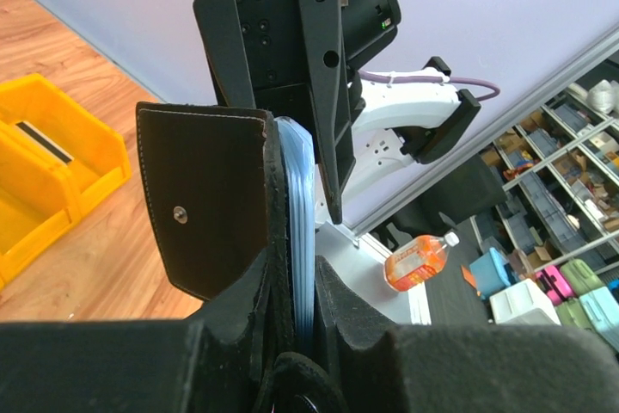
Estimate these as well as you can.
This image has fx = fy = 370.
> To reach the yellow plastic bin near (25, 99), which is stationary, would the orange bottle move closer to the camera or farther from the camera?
closer
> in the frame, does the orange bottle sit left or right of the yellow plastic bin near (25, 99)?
right
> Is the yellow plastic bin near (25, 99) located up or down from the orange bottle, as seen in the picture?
up
